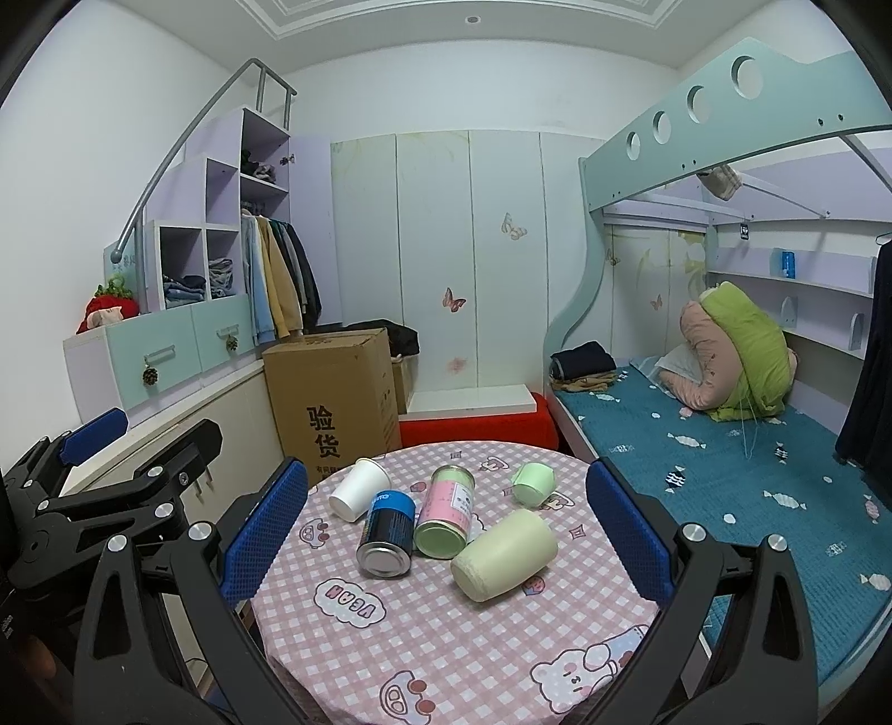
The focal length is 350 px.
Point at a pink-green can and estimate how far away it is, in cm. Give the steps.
Pixel: (449, 513)
Edges: (421, 508), (472, 516)
Size in pixels = sqrt((472 - 421)**2 + (516 - 508)**2) = 52 px
Actual size ~ 6.4 cm
Distance from the camera = focal length * actual size / size in pixels = 350 * 6.4 / 52 = 43.1 cm
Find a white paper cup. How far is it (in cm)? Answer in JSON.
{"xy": [359, 489], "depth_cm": 47.4}
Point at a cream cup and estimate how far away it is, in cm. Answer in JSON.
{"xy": [504, 556], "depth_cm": 31.2}
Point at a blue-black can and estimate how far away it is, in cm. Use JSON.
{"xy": [388, 532], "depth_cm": 36.3}
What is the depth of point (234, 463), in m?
0.970
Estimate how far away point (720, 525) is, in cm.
60.2
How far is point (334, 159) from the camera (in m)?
1.617
